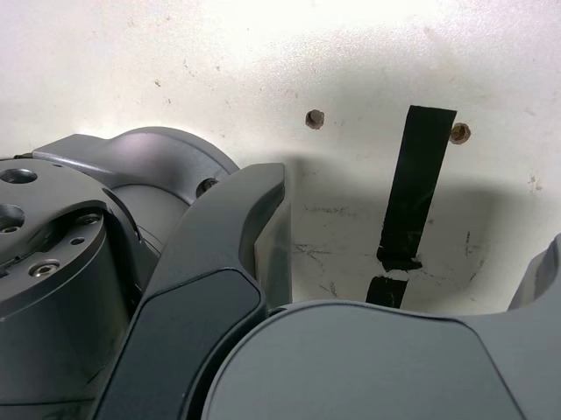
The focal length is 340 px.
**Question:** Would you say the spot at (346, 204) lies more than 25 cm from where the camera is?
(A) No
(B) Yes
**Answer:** A

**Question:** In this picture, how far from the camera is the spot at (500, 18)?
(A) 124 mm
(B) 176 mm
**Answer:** A

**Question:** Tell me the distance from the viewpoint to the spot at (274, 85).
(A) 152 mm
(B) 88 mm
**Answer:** A

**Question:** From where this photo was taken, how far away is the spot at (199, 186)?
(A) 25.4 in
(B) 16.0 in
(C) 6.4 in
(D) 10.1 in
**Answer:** C

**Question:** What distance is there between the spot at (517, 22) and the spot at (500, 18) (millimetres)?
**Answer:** 6 mm

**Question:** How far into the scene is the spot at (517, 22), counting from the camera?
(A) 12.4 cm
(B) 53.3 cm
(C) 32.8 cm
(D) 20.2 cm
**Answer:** A

